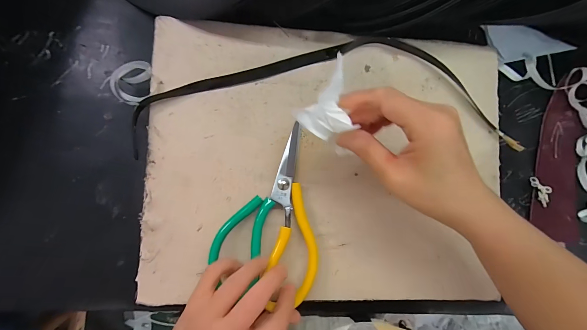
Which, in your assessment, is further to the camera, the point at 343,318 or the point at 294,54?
the point at 343,318

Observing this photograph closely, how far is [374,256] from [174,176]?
0.232 metres

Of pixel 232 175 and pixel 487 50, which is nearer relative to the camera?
pixel 232 175

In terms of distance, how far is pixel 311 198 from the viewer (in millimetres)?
283

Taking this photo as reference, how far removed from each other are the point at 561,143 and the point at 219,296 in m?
0.463

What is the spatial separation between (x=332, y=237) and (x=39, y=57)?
14.60 inches

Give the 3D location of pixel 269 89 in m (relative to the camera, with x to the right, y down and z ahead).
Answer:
(-0.026, -0.083, 0.284)

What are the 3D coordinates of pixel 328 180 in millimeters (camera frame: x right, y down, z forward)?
(38, 17, 283)

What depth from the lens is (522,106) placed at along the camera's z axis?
0.347 meters

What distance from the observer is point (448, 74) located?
11.63 inches

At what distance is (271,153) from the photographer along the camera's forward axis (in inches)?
11.03

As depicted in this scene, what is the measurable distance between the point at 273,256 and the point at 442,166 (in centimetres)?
16.7

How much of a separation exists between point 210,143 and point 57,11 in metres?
0.235

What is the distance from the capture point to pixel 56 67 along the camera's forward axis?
0.937 feet

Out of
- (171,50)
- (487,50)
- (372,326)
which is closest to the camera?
(372,326)

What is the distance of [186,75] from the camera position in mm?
278

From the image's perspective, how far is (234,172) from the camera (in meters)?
0.279

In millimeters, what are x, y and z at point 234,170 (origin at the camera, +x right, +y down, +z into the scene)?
(-63, 6, 279)

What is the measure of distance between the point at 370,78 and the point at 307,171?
13.0 centimetres

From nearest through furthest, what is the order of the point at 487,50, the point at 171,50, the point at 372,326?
the point at 372,326, the point at 171,50, the point at 487,50

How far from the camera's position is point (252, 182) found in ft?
0.915

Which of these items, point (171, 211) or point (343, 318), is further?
point (343, 318)

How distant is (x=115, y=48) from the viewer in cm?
29.5
